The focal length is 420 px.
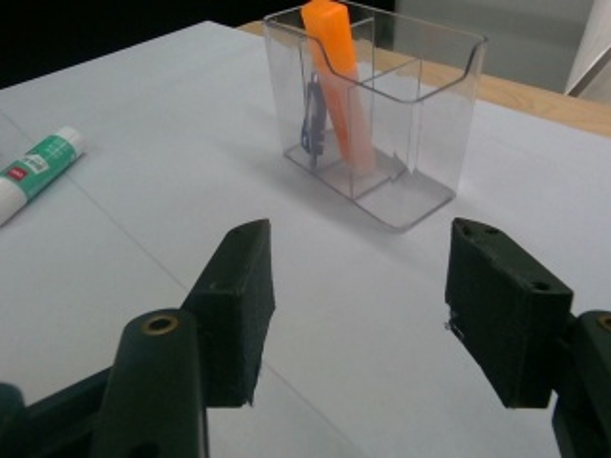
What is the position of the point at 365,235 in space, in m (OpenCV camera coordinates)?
(0.037, 0.004, 0.251)

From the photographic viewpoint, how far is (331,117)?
245mm

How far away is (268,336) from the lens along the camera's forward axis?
206 mm

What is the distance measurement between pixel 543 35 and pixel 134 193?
1.588 meters

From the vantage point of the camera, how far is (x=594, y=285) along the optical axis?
20.9cm

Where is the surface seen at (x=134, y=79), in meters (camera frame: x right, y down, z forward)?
(-0.188, -0.165, 0.463)

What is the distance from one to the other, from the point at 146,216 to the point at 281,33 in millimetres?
148

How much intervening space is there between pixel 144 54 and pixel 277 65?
1.076ft

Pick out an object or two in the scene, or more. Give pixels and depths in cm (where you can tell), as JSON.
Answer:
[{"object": "clear plastic organizer", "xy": [377, 109]}, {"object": "green-and-white glue stick", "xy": [25, 176], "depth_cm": 29.8}, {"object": "orange marker", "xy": [337, 81], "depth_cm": 22.3}, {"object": "blue pen", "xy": [314, 119], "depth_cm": 26.1}]

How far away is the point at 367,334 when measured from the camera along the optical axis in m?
0.201

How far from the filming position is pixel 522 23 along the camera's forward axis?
1.428 metres

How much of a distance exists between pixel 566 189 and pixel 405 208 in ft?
0.379

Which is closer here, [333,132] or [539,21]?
[333,132]

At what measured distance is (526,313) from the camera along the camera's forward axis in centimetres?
7.1

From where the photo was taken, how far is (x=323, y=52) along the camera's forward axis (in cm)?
22.3

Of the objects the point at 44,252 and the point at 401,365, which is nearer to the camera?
the point at 401,365

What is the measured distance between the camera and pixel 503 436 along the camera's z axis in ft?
0.529

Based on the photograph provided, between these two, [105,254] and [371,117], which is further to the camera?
[105,254]
